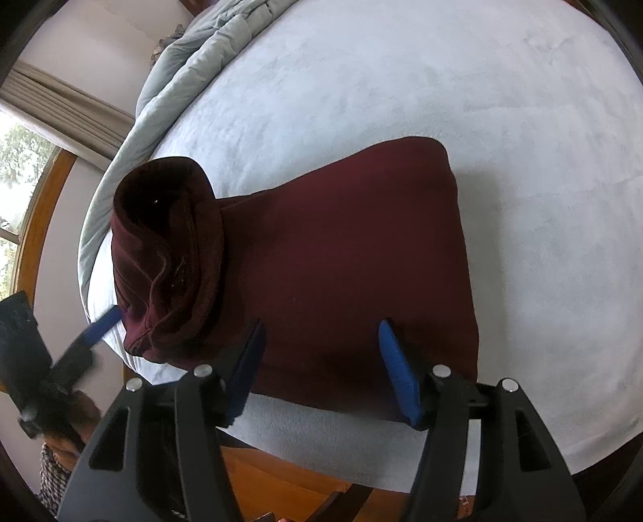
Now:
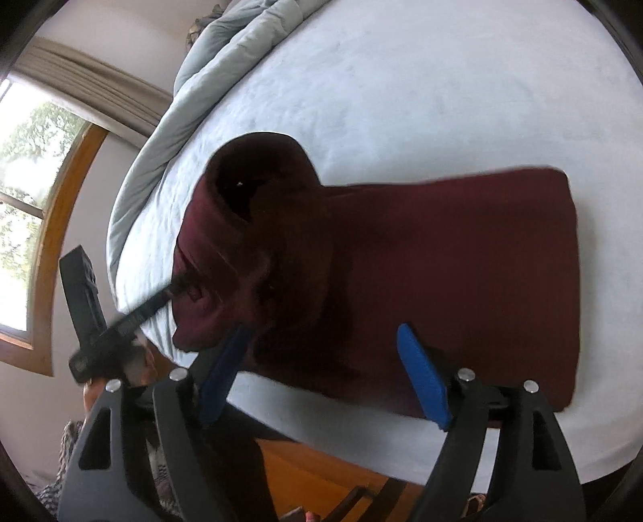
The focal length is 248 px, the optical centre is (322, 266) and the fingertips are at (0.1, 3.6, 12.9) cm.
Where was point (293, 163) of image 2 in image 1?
[193, 180]
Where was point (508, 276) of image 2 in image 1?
[383, 257]
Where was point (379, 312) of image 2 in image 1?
[264, 304]
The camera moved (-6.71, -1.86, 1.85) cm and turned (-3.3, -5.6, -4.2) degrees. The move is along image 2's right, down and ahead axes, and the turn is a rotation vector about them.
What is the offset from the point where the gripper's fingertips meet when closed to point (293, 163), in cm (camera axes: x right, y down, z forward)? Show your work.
In image 1: (193, 180)
Lens distortion: too large to triangulate
Estimated depth ≈ 17.5 cm
Right of the camera ≈ -2.1 cm
Down from the camera ≈ -7.8 cm
Offset = (right, down, depth) − fingertips = (-2.1, -7.8, 17.5) − (0.1, 3.6, 12.9) = (-2.2, -11.4, 4.6) cm
If I closed now, would that point be between the fingertips? no
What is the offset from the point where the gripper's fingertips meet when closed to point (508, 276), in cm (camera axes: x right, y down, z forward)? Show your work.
In image 1: (383, 257)
Lens distortion: too large to triangulate
Estimated depth ≈ 12.9 cm
Right of the camera ≈ 12.3 cm
Down from the camera ≈ 0.7 cm
Offset = (right, down, depth) − fingertips = (12.3, 0.7, 12.9) − (0.1, 3.6, 12.9) = (12.2, -2.9, 0.0) cm
If I closed now, would that point be between the fingertips? no
